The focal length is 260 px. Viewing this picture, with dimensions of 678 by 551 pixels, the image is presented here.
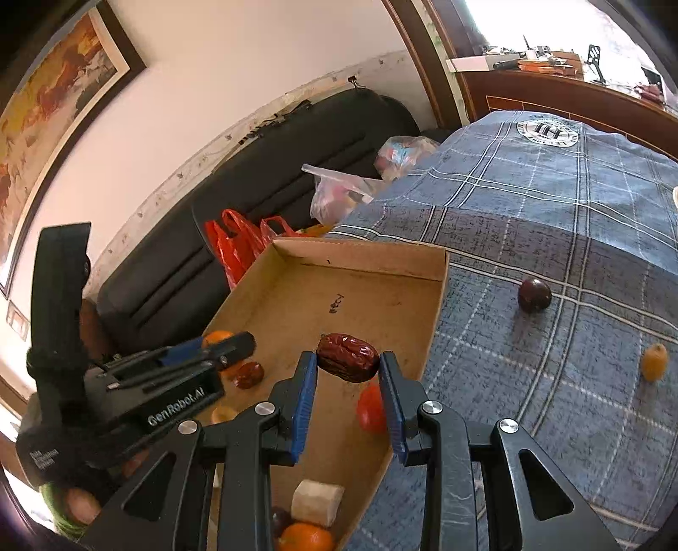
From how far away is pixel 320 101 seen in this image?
933 millimetres

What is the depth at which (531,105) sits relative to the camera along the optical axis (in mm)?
510

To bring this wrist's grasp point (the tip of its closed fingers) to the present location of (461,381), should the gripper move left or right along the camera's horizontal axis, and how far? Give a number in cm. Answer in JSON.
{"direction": "right", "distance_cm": 8.0}

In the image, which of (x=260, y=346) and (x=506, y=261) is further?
(x=260, y=346)

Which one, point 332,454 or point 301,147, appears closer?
point 332,454

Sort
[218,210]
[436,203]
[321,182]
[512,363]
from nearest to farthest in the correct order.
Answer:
[512,363] → [436,203] → [321,182] → [218,210]

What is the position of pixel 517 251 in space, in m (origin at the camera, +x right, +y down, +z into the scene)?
(0.157, -0.037, 0.201)

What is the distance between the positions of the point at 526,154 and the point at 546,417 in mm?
364

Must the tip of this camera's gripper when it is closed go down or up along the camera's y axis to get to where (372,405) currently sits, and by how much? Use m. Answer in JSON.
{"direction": "down", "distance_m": 0.034}

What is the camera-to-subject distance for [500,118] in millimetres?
376

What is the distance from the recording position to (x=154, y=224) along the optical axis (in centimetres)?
101.7

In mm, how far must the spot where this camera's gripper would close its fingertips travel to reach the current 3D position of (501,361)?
114

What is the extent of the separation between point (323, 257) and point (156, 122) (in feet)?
4.158

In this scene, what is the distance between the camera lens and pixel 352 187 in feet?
2.446

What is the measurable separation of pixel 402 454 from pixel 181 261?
1160 mm

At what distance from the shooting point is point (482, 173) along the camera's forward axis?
0.298 metres

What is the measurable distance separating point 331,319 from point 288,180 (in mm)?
878

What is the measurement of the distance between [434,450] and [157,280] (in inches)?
49.22

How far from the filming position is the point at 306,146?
3.039 ft

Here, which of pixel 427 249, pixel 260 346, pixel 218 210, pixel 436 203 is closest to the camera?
pixel 427 249

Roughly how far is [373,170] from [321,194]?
27.4 cm

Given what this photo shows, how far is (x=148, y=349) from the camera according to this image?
1.032 m

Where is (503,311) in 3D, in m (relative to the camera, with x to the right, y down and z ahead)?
(0.125, 0.016, 0.180)

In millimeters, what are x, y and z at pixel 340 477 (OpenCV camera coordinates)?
(-4, 127, 145)

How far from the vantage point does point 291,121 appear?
92.5 cm

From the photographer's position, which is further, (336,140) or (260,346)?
(336,140)

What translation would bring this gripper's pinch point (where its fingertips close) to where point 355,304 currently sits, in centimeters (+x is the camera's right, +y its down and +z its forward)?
(0.8, -2.5, 10.9)
